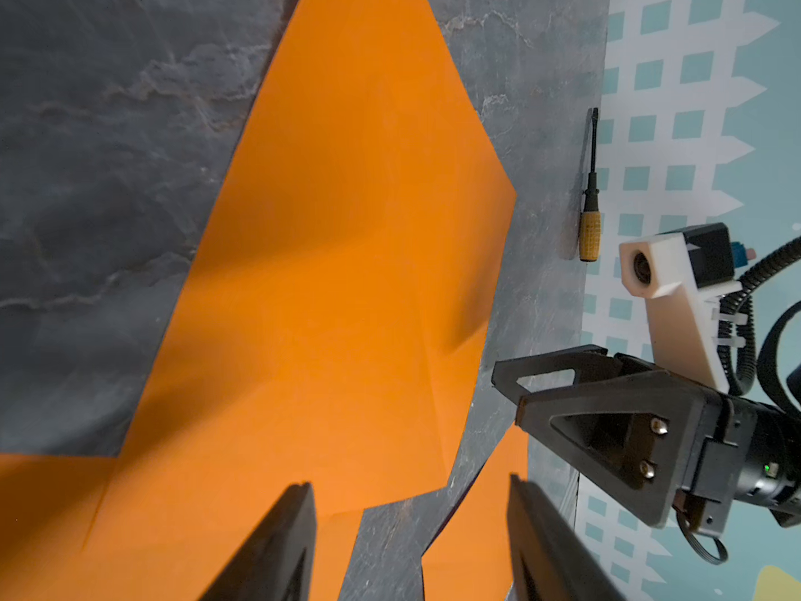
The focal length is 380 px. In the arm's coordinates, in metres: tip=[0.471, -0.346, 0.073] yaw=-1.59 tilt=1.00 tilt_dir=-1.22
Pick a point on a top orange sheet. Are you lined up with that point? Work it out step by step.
Top orange sheet: pixel (316, 369)
Where the gripper would land, going straight down: (274, 443)
Gap right in the picture ≈ 0.018 m
Gap up in the picture ≈ 0.018 m
Picture right, in the arm's axes = (cos(yaw), sin(yaw)) = (cos(-1.59), sin(-1.59)) = (-0.019, -1.000)
Picture up, in the arm's axes = (-sin(yaw), cos(yaw)) = (1.000, -0.019)
Move = gap right * picture right + gap up * picture up = 0.018 * (-0.019, -1.000) + 0.018 * (1.000, -0.019) = (0.018, -0.018) m
Goal = tip + move = (0.471, -0.346) + (0.018, -0.018) = (0.489, -0.364) m
Distance to move = sqrt(0.018^2 + (-0.018)^2) = 0.025 m
Lined up (within 0.02 m)? 0.025 >= 0.02, so no
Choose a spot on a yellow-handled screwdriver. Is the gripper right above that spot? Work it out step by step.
Yellow-handled screwdriver: pixel (589, 214)
Where the gripper would land, going straight down: (274, 443)
Gap right in the picture ≈ 0.418 m
Gap up in the picture ≈ 0.080 m
Picture right, in the arm's axes = (cos(yaw), sin(yaw)) = (cos(-1.59), sin(-1.59)) = (-0.019, -1.000)
Picture up, in the arm's axes = (-sin(yaw), cos(yaw)) = (1.000, -0.019)
Move = gap right * picture right + gap up * picture up = 0.418 * (-0.019, -1.000) + 0.080 * (1.000, -0.019) = (0.072, -0.420) m
Goal = tip + move = (0.471, -0.346) + (0.072, -0.420) = (0.543, -0.766) m
Distance to move = sqrt(0.072^2 + (-0.420)^2) = 0.426 m
Lined up (within 0.02 m)? 0.426 >= 0.02, so no
